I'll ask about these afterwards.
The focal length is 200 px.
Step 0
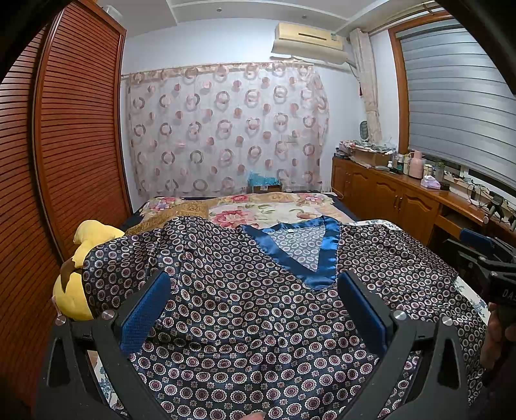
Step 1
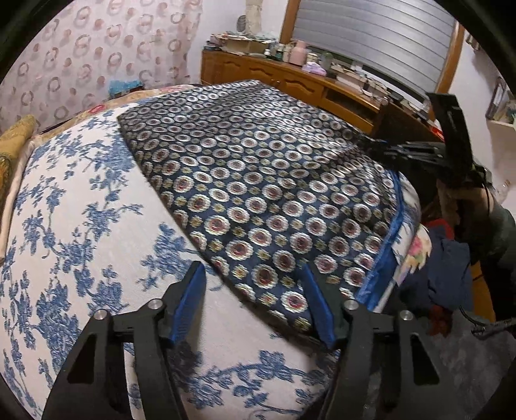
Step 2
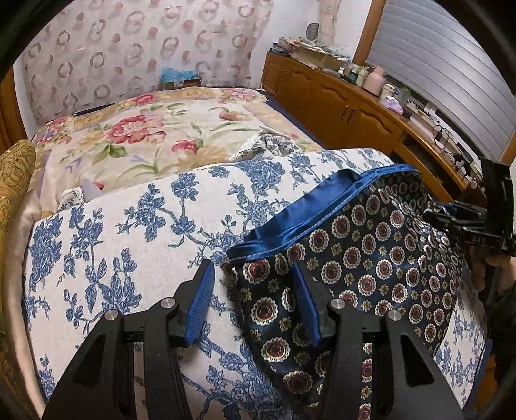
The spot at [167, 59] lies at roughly 114 centimeters from the camera.
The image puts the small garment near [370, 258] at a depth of 14 centimeters.
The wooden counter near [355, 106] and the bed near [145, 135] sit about 122 centimeters from each other.
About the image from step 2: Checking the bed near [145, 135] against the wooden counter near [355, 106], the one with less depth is the bed.
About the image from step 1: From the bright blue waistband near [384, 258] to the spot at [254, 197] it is 13 centimeters.
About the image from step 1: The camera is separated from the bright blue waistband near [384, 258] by 14 centimeters.
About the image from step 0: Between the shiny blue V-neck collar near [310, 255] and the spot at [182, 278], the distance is 24 centimeters.
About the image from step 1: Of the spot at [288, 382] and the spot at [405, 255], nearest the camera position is the spot at [288, 382].
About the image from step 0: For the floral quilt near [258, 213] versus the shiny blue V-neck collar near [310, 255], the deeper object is the floral quilt.
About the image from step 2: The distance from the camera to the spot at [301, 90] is 135 centimeters.
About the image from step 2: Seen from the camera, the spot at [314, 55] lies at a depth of 110 centimeters.
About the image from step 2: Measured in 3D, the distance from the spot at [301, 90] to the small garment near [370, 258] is 164 centimeters.
